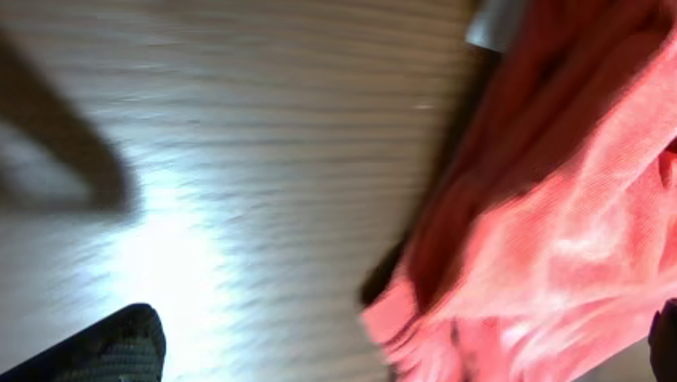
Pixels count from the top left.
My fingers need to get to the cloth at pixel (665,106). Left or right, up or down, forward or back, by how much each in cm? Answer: 6.5 cm right, 2.4 cm up, 4.9 cm forward.
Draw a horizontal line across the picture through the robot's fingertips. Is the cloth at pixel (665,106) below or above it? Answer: Above.
